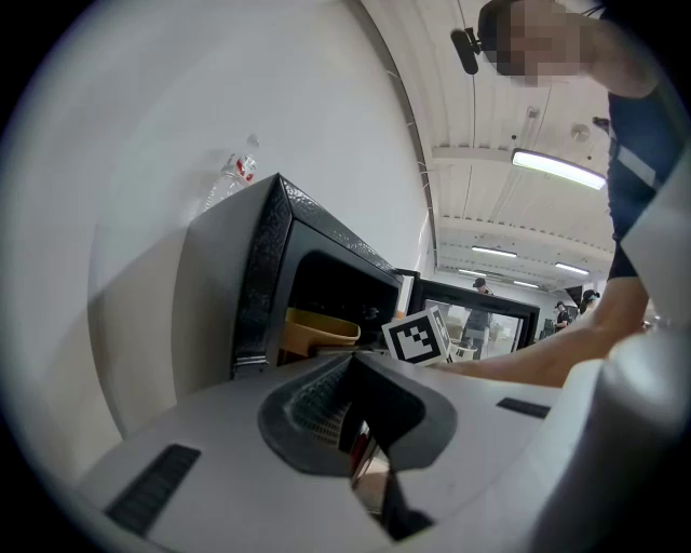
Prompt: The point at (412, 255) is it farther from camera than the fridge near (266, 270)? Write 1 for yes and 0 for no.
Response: 1

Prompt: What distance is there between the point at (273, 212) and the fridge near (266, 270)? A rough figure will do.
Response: 3 cm

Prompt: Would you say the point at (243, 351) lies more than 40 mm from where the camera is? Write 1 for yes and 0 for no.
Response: 1

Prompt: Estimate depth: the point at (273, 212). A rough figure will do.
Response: 9 cm

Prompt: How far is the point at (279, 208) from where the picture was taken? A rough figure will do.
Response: 9 cm

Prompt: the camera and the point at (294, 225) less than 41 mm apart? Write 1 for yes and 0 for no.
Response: 0

